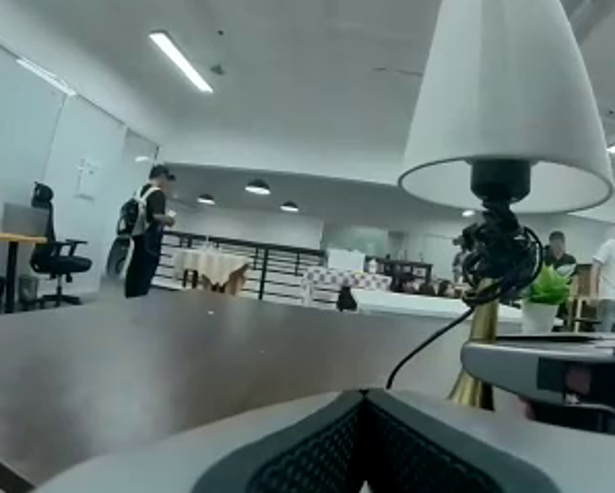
**Give me the difference in range between point x=360, y=100 and point x=395, y=339, the first being farther. Report lengths in millimeters.**
Roughly 4251 mm.

**Give me the difference in range between point x=267, y=207 and point x=457, y=48, the first being farther. Report lengths in millimeters.**
Roughly 5541 mm.

**Give me the difference in range between point x=337, y=141 and point x=440, y=89, the first being farther. Report lengths in millimeters.**
Roughly 4814 mm.

**I'd like the distance from the camera to point x=496, y=279. Report lengths in millimeters.**
That's 198 mm.

**Could you tell me how far apart point x=337, y=141 and point x=496, y=279 really are in millimeters?**
Roughly 5132 mm.

**What is the Euclidean distance between point x=267, y=207 and point x=457, y=48 in millimeters?**
I get 5635 mm.

